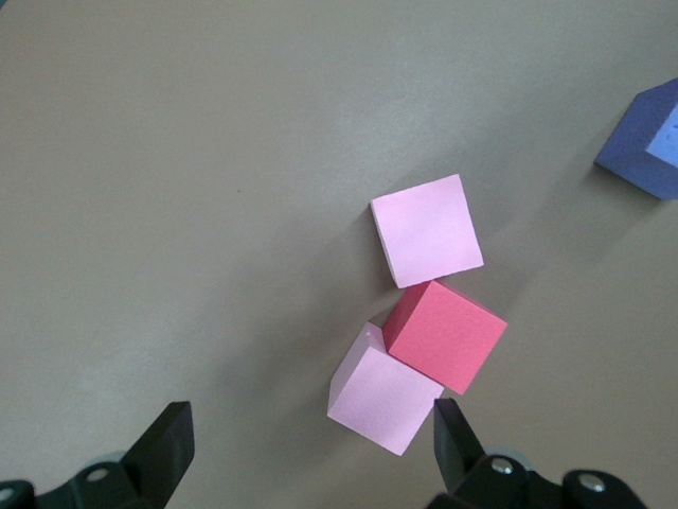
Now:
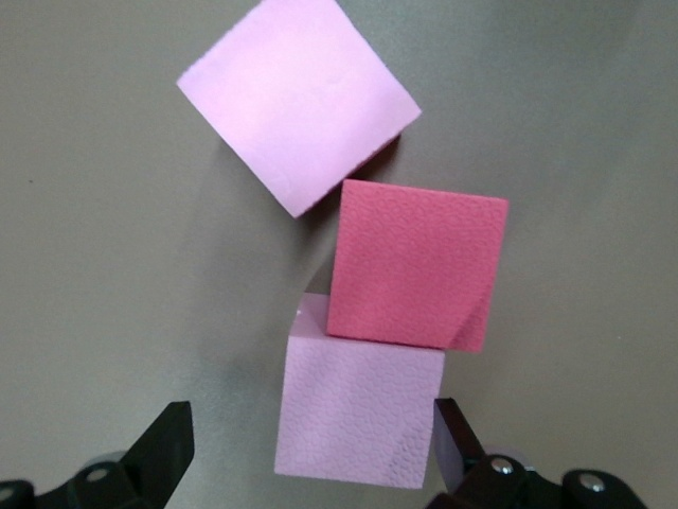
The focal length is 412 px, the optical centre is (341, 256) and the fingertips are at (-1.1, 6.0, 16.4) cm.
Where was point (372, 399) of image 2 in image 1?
[397, 396]
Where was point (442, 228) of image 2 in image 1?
[469, 324]
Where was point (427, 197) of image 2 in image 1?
[468, 306]
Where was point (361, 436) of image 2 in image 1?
[382, 414]
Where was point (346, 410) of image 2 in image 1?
[381, 397]
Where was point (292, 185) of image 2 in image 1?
[406, 272]
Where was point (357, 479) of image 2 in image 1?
[369, 437]
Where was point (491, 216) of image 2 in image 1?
[495, 328]
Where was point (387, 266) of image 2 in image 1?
[433, 331]
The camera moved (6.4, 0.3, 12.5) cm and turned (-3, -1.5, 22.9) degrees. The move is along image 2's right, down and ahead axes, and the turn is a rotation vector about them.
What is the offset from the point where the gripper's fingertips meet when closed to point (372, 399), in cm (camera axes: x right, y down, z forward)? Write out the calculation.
Same point in image 1: (397, 396)
Lens distortion: small
Without the rotation = (397, 396) rotated by (3, 1.5, -22.9) degrees = (452, 339)
Disparity in x = 452 − 372 = 80 px
Pixels from centre = 452 − 341 = 111 px
Depth = (focal length × move right − pixels from centre × move ahead) ÷ disparity = (412 × 6.4 − 111 × 12.5) ÷ 80 = (2636.8 − 1387.5) ÷ 80 = 1249.3 ÷ 80 = 15.6 cm
Right of the camera = (x − centre x) × depth ÷ focal length = (372 − 341) × 15.6 ÷ 412 = 1.2 cm
Down from the camera = (y − centre y) × depth ÷ focal length = (399 − 256) × 15.6 ÷ 412 = 5.4 cm
From the fingertips = (right, down, depth) − fingertips = (1.2, 5.4, 15.6) − (-1.1, 6.0, 16.4) = (2.3, -0.6, -0.8) cm
Would closing now pinch that exact spot? maybe
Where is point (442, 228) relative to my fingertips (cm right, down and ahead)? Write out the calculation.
Same point in image 1: (469, 324)
Lens distortion: small
Without the rotation = (469, 324) rotated by (3, 1.5, -22.9) degrees = (492, 246)
Disparity in x = 492 − 442 = 50 px
Pixels from centre = 492 − 341 = 151 px
Depth = (focal length × move right − pixels from centre × move ahead) ÷ disparity = (412 × 6.4 − 151 × 12.5) ÷ 50 = (2636.8 − 1887.5) ÷ 50 = 749.3 ÷ 50 = 15.0 cm
Right of the camera = (x − centre x) × depth ÷ focal length = (442 − 341) × 15.0 ÷ 412 = 3.7 cm
Down from the camera = (y − centre y) × depth ÷ focal length = (228 − 256) × 15.0 ÷ 412 = -1.0 cm
From the fingertips = (right, down, depth) − fingertips = (3.7, -1.0, 15.0) − (-1.1, 6.0, 16.4) = (4.8, -7.0, -1.4) cm
Would closing now pinch that exact spot? no
